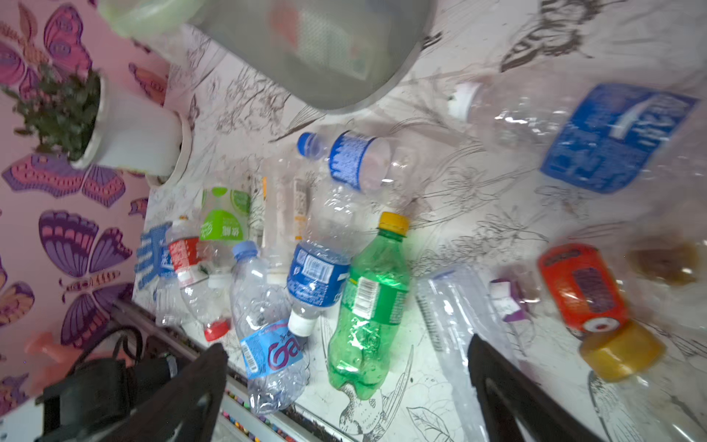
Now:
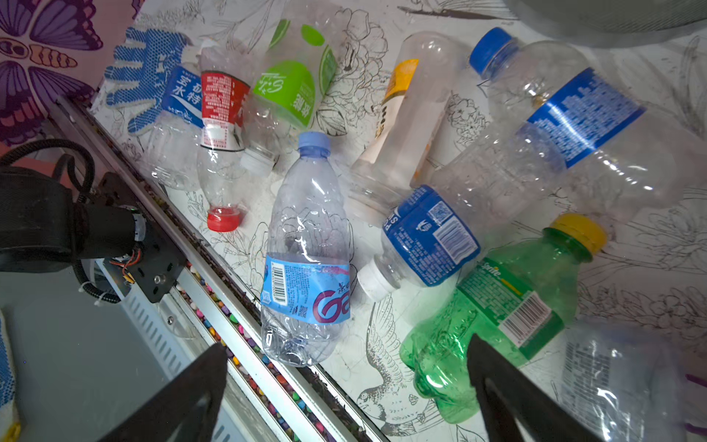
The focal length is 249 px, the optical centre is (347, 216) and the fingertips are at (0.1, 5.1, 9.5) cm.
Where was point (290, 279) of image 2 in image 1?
[252, 349]
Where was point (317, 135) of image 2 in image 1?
[241, 244]
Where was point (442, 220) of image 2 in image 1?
[303, 260]
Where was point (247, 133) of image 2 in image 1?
[208, 264]
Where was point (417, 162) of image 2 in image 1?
[295, 231]
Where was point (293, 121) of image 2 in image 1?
[229, 243]
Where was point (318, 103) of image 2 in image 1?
[245, 221]
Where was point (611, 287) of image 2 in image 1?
[445, 242]
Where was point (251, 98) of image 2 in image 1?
[201, 243]
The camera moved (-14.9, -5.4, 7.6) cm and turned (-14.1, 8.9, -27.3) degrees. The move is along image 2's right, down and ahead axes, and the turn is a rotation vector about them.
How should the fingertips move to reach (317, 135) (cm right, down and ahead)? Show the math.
Match in image 1: (241, 244)
Lens distortion: small
Corrected for the turn = (241, 244) rotated by (14.1, -8.9, 27.3) degrees = (203, 116)
Shift in x = 203 - 317 = -114 px
Pixels from centre = 203 - 347 = -144 px
Depth = (focal length × move right - pixels from centre × move ahead) / shift = (249 × (-14.9) - (-144) × 7.6) / (-114) = (-3710.1 - (-1094.4)) / (-114) = -2615.7 / (-114) = 22.9 cm
Right of the camera ≈ -2.7 cm
Down from the camera ≈ -7.0 cm
Offset = (right, down, depth) - fingertips = (-2.7, -7.0, 22.9) - (0.1, 5.1, 9.5) = (-2.8, -12.1, 13.4) cm
Between the fingers? no
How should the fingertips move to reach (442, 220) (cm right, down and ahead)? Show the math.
Match in image 1: (303, 260)
Lens distortion: small
Corrected for the turn = (303, 260) rotated by (14.1, -8.9, 27.3) degrees = (262, 165)
Shift in x = 262 - 442 = -180 px
Pixels from centre = 262 - 347 = -85 px
Depth = (focal length × move right - pixels from centre × move ahead) / shift = (249 × (-14.9) - (-85) × 7.6) / (-180) = (-3710.1 - (-646)) / (-180) = -3064.1 / (-180) = 17.0 cm
Right of the camera = (x - centre x) × depth / focal length = (442 - 347) × 17.0 / 249 = 6.5 cm
Down from the camera = (y - centre y) × depth / focal length = (220 - 216) × 17.0 / 249 = 0.3 cm
Offset = (right, down, depth) - fingertips = (6.5, 0.3, 17.0) - (0.1, 5.1, 9.5) = (6.4, -4.8, 7.5) cm
Between the fingers? no
